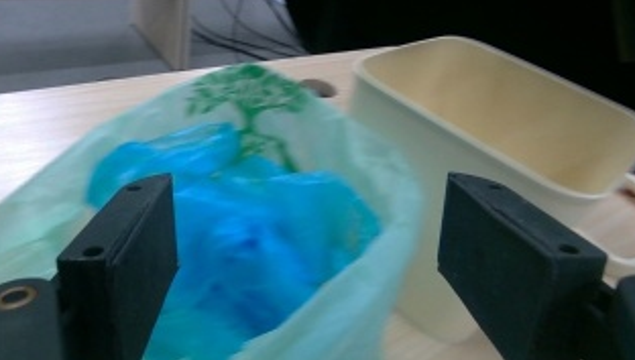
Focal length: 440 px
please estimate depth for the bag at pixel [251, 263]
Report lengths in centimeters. 20.6
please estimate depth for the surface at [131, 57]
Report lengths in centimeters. 183.6
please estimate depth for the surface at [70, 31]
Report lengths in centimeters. 188.7
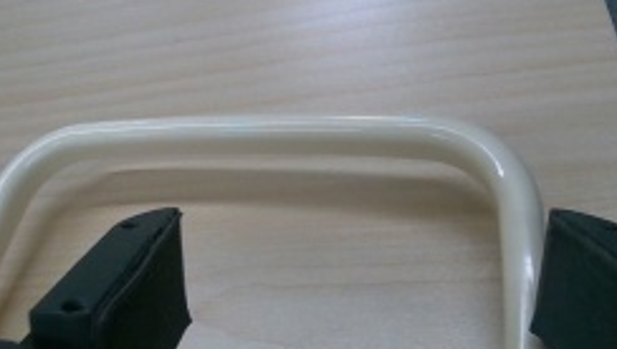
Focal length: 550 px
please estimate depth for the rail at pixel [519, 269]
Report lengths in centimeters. 10.1
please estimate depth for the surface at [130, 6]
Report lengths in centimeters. 24.8
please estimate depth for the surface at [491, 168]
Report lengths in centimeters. 13.5
